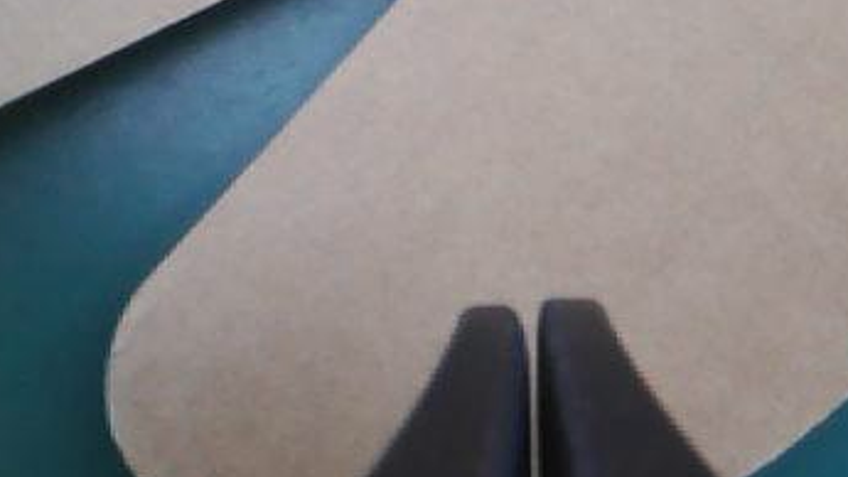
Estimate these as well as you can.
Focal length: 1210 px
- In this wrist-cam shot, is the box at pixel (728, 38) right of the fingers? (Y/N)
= Y
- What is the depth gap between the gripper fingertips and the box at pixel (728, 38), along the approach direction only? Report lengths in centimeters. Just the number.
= 9.4
